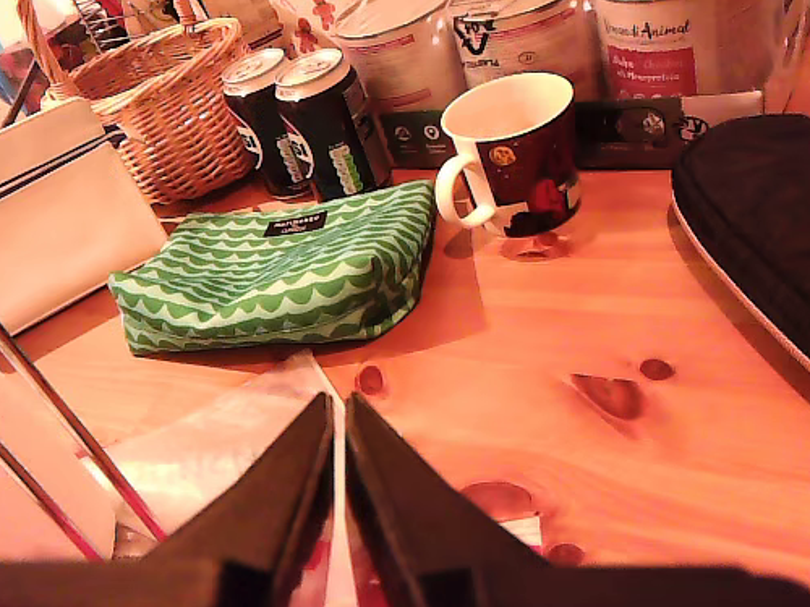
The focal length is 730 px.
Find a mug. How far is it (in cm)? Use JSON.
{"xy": [519, 175], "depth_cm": 45.1}
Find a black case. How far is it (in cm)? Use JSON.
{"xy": [754, 185], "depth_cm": 38.0}
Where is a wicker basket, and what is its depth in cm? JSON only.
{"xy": [156, 86], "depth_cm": 61.3}
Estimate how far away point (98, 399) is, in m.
0.500
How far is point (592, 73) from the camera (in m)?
0.495
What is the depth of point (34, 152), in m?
0.566
